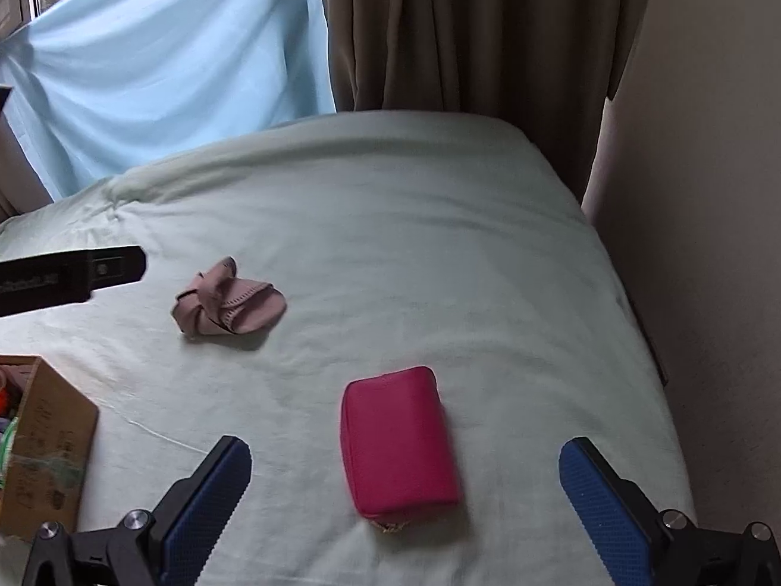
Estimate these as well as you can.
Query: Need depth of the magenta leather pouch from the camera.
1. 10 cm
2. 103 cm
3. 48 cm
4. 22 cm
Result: 4. 22 cm
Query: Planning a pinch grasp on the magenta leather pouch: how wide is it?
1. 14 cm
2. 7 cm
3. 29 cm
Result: 2. 7 cm
